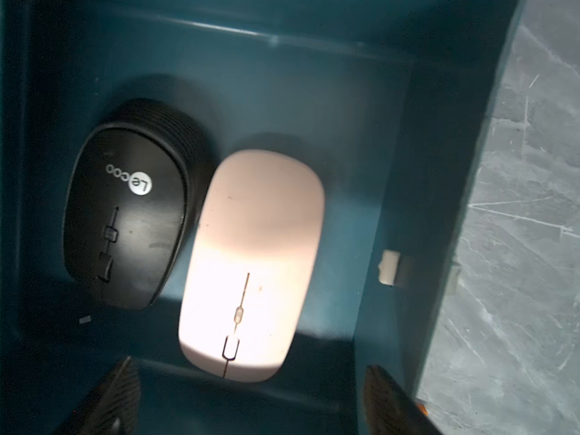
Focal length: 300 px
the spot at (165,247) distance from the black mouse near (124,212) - 2.3cm
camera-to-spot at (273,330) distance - 14.4cm
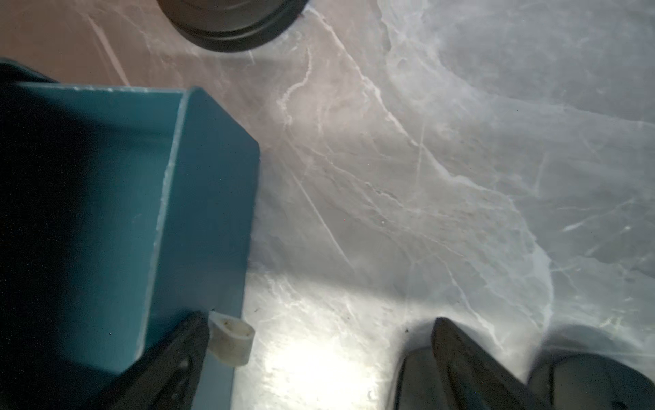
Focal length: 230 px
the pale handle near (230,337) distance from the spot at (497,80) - 19.8cm
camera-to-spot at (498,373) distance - 6.4cm
